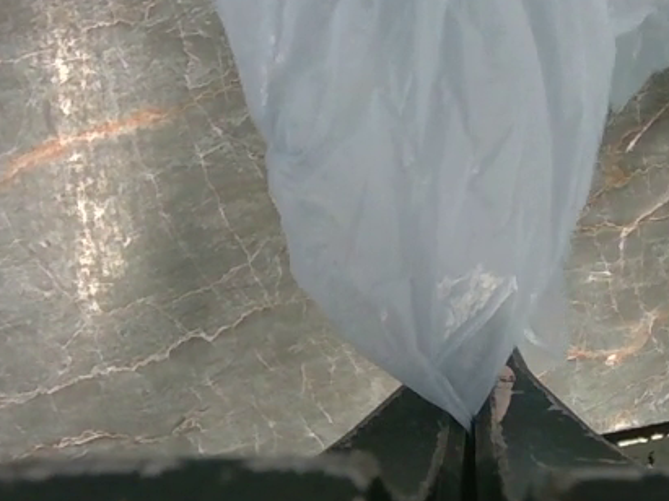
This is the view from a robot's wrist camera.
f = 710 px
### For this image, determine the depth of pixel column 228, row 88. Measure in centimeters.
26.0

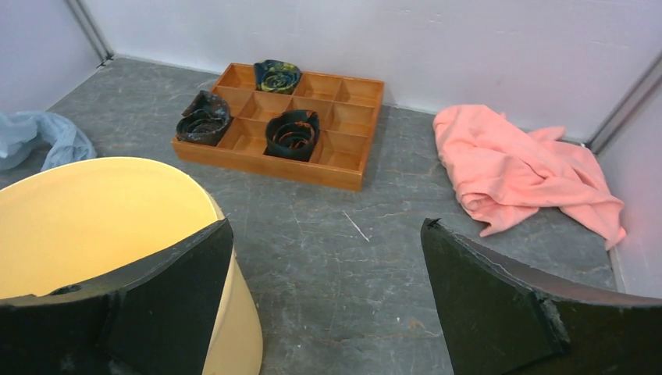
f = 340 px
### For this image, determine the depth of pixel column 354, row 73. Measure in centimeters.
72.2

